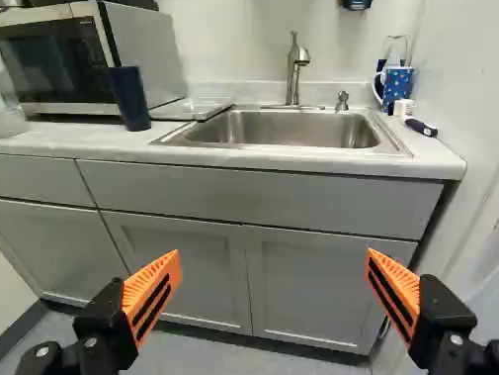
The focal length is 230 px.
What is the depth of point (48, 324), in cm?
101.2
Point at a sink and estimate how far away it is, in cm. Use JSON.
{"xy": [287, 147], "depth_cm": 55.2}
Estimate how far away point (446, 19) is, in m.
0.592
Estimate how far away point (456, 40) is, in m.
0.537
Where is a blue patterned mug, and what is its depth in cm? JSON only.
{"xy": [399, 85], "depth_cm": 77.6}
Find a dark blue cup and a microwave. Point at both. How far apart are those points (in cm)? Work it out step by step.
Dark blue cup: at (129, 97), depth: about 63.6 cm
Microwave: at (54, 59), depth: about 69.8 cm
Offset across the image: about 31.9 cm
Depth offset = 69.8 - 63.6 = 6.2 cm
Total distance = sqrt(offset across the image^2 + depth offset^2) = sqrt(31.9^2 + 6.2^2) = 32.5 cm
